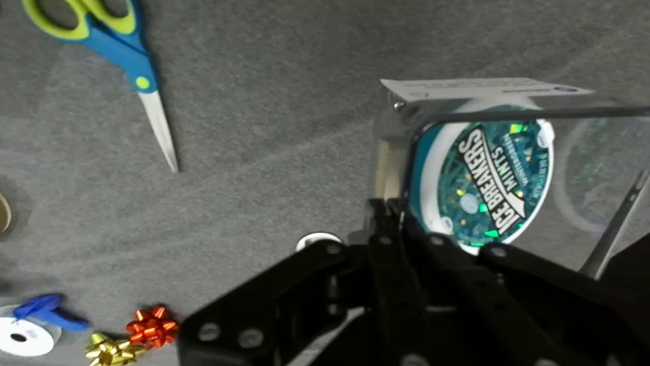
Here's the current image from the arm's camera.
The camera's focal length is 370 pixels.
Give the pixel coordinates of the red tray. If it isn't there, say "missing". missing
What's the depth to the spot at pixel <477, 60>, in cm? about 31.0 centimeters
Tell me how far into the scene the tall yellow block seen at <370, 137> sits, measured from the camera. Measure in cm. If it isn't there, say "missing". missing
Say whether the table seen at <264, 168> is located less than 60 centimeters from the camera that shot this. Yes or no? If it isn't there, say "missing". yes
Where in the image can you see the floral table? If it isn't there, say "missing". missing
